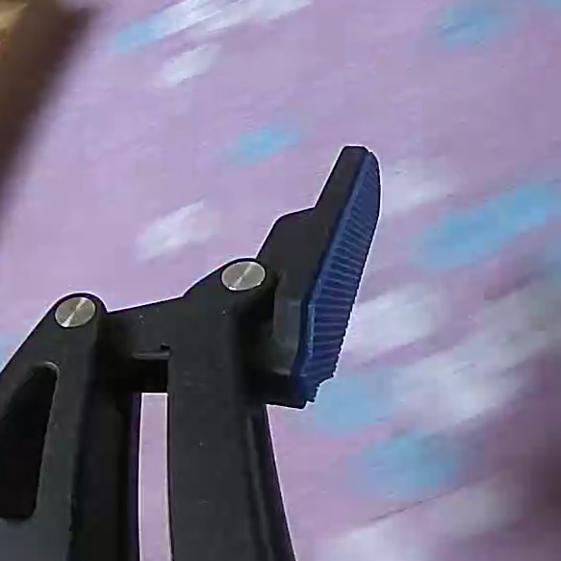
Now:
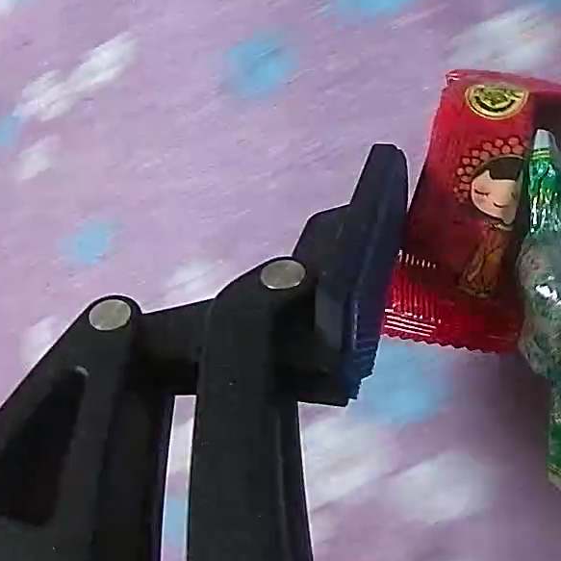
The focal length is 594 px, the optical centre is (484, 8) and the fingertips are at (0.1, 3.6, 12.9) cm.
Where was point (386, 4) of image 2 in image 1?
out of view
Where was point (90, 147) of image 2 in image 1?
[267, 62]
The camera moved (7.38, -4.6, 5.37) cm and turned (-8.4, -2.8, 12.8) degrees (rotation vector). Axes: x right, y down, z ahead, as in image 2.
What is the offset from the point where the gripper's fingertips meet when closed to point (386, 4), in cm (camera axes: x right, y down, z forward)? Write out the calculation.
In image 1: out of view, so can't triangulate
Depth ≈ 17.5 cm
Right of the camera = (x - centre x) * depth / focal length = (386 - 484) * 17.5 / 594 = -2.9 cm
Down from the camera = (y - centre y) * depth / focal length = (4 - 8) * 17.5 / 594 = -0.1 cm
Offset = (right, down, depth) - fingertips = (-2.9, -0.1, 17.5) - (0.1, 3.6, 12.9) = (-3.0, -3.7, 4.6) cm
Between the fingers? no
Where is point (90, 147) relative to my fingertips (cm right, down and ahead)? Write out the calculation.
In image 1: (267, 62)
Lens distortion: too large to triangulate
Depth ≈ 18.4 cm
Right of the camera ≈ -14.8 cm
Down from the camera ≈ 5.3 cm
Offset = (right, down, depth) - fingertips = (-14.8, 5.3, 18.4) - (0.1, 3.6, 12.9) = (-14.9, 1.7, 5.5) cm
Between the fingers? no
